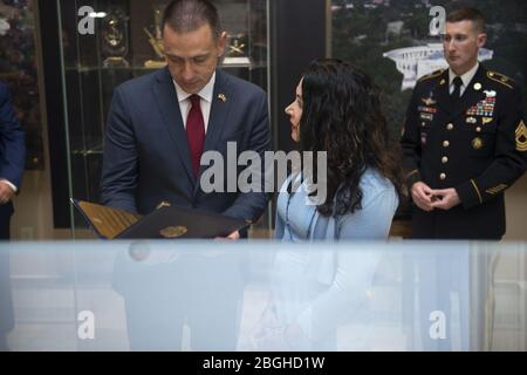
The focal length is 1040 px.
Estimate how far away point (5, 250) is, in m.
1.825
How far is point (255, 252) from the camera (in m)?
1.824
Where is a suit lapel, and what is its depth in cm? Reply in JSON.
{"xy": [217, 115], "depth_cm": 294.9}
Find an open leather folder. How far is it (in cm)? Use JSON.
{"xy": [158, 223], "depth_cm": 236.1}
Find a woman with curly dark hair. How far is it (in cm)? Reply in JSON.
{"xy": [330, 215], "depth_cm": 245.8}
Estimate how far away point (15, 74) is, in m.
4.370
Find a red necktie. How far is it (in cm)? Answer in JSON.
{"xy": [196, 131], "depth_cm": 294.7}
